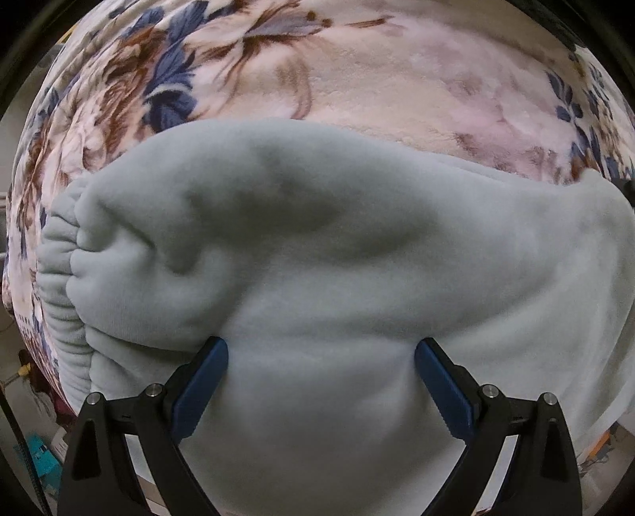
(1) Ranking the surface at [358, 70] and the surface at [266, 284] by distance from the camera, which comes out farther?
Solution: surface at [358, 70]
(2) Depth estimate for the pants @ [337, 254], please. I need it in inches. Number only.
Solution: 4
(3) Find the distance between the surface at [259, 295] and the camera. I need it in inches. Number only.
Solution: 4
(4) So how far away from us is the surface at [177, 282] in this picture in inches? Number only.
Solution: 4
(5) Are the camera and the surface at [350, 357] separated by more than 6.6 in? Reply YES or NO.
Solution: NO
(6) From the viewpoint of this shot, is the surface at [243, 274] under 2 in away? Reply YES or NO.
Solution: NO
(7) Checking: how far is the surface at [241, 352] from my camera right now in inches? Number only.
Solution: 4
